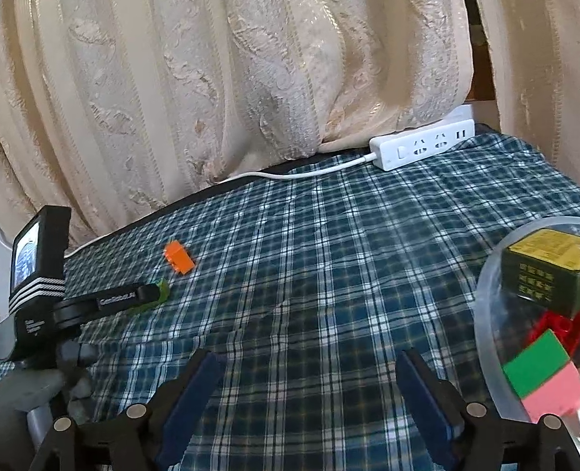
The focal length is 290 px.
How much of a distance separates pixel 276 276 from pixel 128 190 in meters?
0.436

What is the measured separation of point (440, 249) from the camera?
0.752 feet

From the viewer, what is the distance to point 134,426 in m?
0.058

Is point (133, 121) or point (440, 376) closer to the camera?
point (440, 376)

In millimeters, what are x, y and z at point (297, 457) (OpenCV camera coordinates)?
(2, 129, 132)

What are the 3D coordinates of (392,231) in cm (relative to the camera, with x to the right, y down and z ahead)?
(10.0, -0.6, 27.2)

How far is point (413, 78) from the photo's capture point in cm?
30.5

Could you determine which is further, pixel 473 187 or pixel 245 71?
pixel 245 71

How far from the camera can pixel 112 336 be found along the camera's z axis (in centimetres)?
28.1

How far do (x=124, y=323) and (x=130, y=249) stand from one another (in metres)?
0.210

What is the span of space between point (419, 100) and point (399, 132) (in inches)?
2.58

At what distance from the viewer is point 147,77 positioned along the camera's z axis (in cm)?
39.9

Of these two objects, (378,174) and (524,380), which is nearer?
(524,380)

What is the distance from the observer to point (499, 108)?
1.236 ft

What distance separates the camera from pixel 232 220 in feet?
1.313

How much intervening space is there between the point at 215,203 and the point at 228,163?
77mm

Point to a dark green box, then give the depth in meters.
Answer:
(552, 268), 0.115 meters

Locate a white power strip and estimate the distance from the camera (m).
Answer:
(423, 144), 0.371 m

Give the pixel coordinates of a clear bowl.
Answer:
[489,273]

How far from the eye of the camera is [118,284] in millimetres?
380
